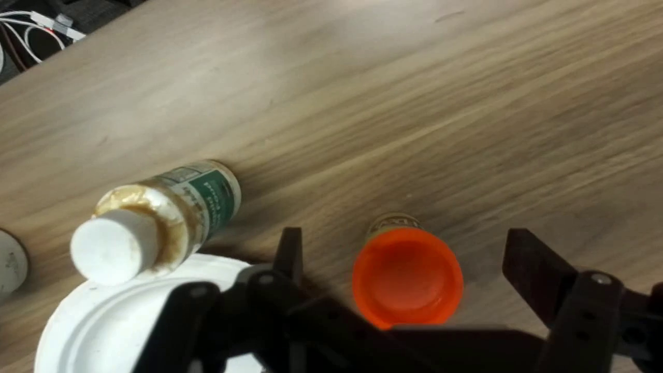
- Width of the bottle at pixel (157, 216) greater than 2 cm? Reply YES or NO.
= YES.
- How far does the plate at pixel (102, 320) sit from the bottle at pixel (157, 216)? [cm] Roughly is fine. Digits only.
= 14
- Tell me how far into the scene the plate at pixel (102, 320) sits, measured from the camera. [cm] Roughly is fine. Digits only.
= 24
